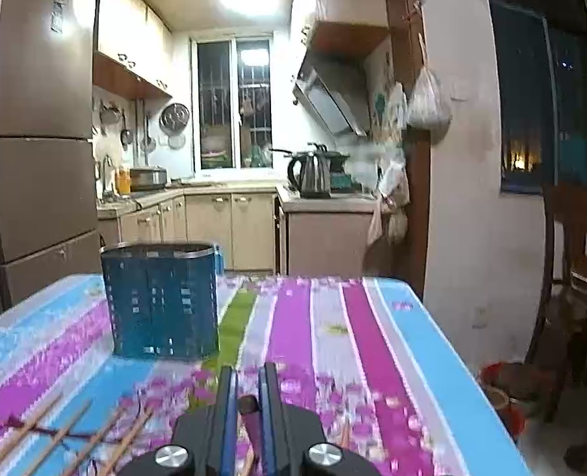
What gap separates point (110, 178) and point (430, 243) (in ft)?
7.890

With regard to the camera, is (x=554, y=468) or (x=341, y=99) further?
(x=341, y=99)

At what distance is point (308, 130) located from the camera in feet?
11.944

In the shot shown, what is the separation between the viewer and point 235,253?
340.7cm

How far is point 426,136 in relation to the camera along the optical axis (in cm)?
155.3

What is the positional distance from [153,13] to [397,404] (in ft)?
11.185

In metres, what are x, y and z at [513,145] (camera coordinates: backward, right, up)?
(-1.624, 1.026, 0.452)

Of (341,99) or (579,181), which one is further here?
(341,99)

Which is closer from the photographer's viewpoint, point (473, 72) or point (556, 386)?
point (556, 386)

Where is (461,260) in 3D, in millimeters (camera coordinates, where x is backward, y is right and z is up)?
(-1649, 741, -84)

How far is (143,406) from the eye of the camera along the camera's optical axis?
1.240ft

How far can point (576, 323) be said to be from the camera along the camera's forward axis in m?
1.436

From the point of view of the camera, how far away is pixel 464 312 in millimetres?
1697

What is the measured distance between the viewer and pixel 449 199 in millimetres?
1597

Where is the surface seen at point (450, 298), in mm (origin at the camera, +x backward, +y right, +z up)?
(-1678, 709, -253)

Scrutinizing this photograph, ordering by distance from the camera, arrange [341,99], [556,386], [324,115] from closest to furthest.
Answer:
[556,386], [341,99], [324,115]

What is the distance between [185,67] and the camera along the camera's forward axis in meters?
3.530

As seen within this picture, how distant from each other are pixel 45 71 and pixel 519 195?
1.944 metres

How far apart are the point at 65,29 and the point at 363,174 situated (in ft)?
6.499

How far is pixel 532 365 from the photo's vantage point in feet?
5.639

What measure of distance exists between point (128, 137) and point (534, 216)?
318.3 cm

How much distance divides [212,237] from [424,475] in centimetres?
319.0

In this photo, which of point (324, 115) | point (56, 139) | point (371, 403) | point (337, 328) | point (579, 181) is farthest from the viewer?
point (324, 115)
